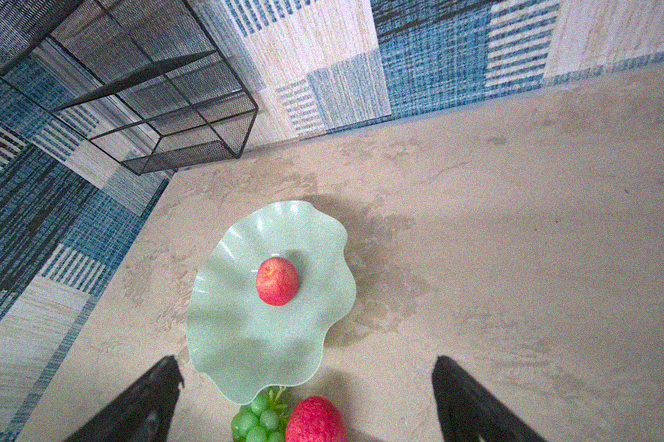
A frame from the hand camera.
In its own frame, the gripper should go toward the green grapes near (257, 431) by 1.7 inches left and 6.8 inches down.
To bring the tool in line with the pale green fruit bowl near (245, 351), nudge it left.
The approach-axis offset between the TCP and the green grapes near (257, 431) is 2.8 inches.
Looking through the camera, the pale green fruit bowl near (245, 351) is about 12.7 inches away.
